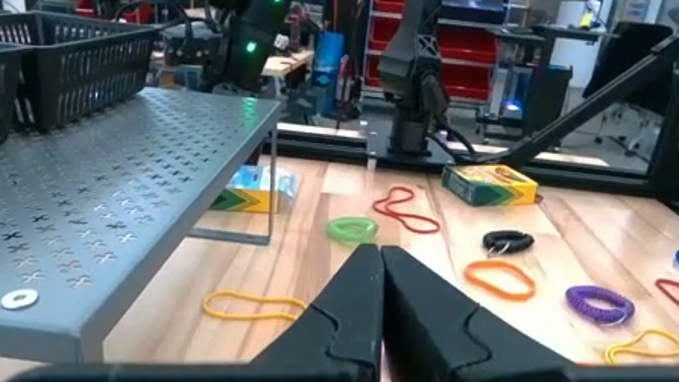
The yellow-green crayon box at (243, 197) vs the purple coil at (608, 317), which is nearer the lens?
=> The purple coil
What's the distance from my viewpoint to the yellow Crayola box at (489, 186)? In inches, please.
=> 23.9 in
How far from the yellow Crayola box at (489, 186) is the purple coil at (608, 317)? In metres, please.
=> 0.237 m
